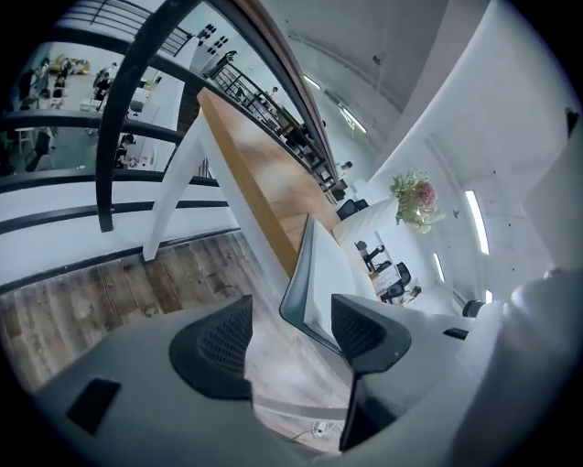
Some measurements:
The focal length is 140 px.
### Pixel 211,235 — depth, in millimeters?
Looks like 887 millimeters.

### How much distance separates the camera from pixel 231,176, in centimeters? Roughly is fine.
Around 15 centimeters.

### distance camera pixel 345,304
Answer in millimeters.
About 71 millimeters.

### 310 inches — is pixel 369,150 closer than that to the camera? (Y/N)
Y.

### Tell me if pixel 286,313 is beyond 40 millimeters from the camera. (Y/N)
Y.

